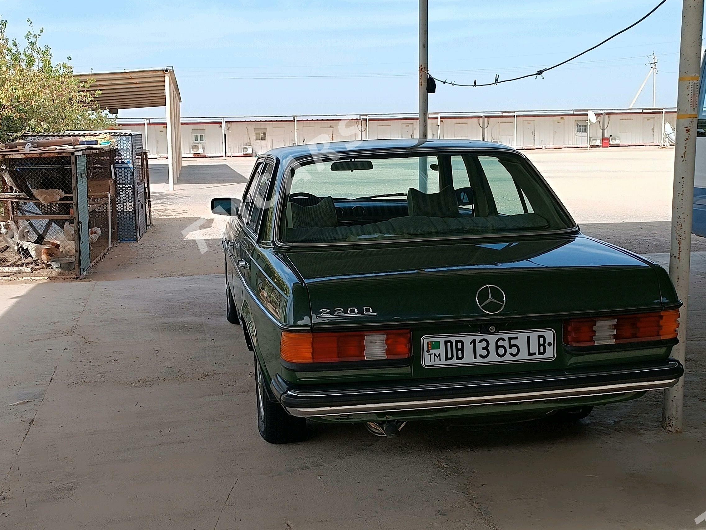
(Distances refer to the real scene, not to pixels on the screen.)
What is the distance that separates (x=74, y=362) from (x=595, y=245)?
12.2ft

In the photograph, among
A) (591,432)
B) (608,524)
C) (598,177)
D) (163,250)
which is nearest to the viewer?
(608,524)

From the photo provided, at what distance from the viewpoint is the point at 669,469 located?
3967mm

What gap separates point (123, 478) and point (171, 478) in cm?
22

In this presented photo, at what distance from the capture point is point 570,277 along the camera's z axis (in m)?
3.54

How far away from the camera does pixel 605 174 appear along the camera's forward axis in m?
28.1

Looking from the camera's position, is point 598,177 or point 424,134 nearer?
point 424,134

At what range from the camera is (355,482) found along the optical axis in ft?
12.5

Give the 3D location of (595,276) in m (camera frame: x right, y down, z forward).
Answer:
(0.99, 0.05, 3.56)

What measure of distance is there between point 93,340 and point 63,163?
5048 mm

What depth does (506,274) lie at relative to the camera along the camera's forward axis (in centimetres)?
352

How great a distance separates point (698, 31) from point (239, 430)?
9.90 feet

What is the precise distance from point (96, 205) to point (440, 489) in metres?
9.19

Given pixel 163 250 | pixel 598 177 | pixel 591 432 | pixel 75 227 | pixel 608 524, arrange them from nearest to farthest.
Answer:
pixel 608 524, pixel 591 432, pixel 75 227, pixel 163 250, pixel 598 177

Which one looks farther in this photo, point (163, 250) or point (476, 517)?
point (163, 250)

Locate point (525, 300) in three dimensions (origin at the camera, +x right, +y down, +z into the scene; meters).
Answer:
(0.69, 0.14, 3.46)

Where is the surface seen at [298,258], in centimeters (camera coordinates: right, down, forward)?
(-25, -3, 388)

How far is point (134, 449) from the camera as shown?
4.25m

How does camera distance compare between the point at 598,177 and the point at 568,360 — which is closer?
the point at 568,360

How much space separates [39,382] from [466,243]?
3053 millimetres

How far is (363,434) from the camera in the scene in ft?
14.6

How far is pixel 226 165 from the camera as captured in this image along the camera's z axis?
42.4 m

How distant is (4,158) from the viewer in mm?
10821
